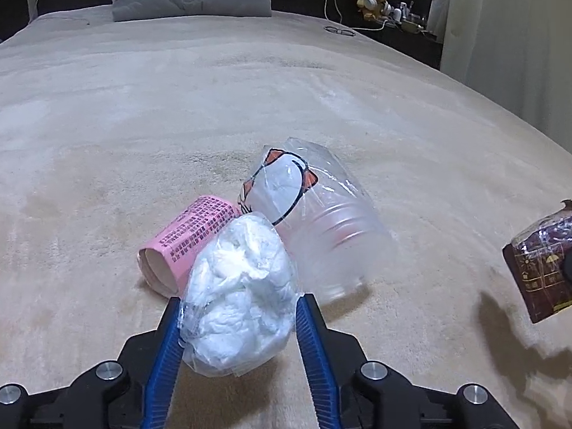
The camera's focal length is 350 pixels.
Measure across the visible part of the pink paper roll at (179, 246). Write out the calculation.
Actual size ≈ 6.6 cm
Edge pixels: (149, 285), (218, 197)
Size in the image = √((218 − 149)² + (285 − 197)²) = 112 px
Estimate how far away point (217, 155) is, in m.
0.286
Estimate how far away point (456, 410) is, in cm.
6.2
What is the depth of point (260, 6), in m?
1.211
